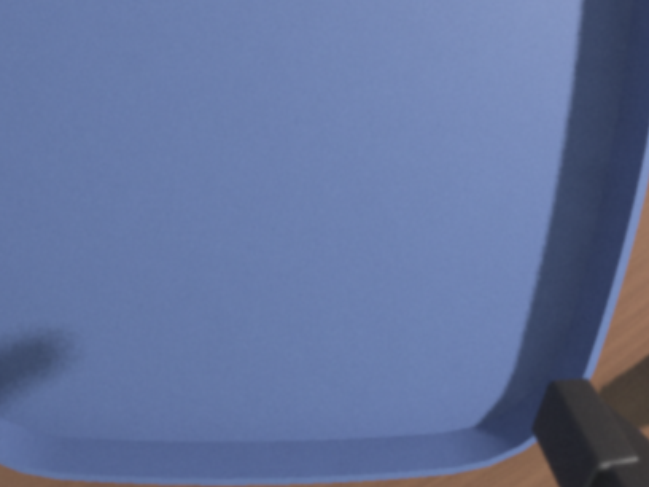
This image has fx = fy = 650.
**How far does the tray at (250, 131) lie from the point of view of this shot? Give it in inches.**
About 6.8 inches.

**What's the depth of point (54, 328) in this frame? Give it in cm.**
About 19.4 centimeters.

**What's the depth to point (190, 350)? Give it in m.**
About 0.203 meters.

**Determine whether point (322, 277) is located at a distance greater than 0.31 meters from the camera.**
No.

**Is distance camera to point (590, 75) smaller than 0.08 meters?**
No.

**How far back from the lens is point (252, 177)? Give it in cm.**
About 17.8 centimeters.

